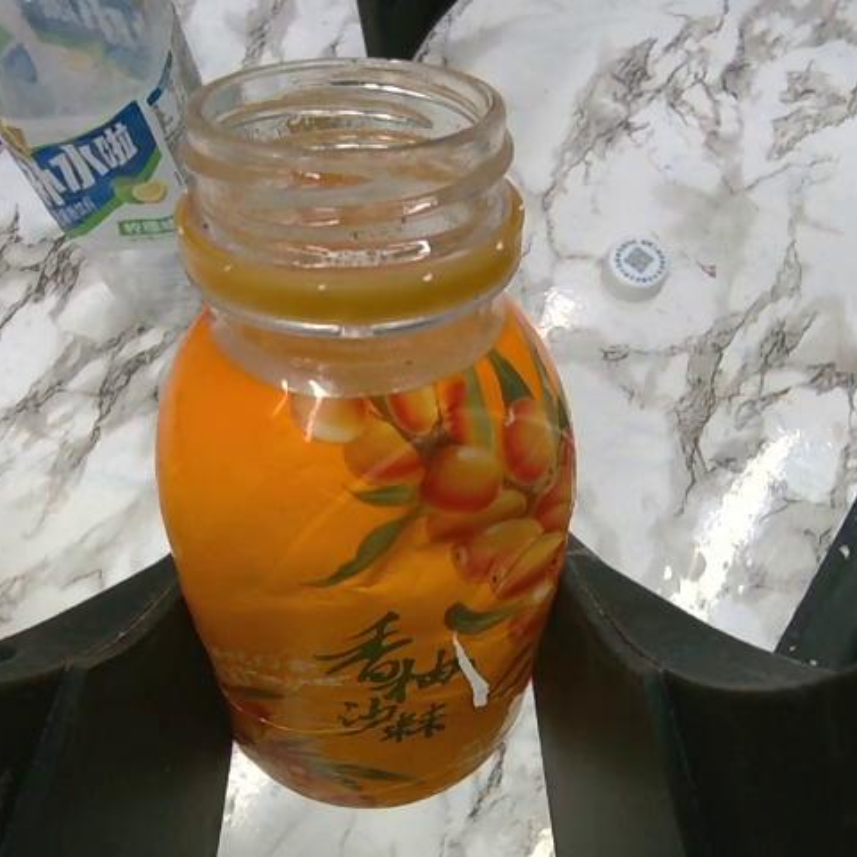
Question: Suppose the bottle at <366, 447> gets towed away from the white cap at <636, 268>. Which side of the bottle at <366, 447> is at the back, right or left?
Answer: Right.

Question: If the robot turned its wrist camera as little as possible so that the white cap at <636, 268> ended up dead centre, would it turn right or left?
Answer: Right.

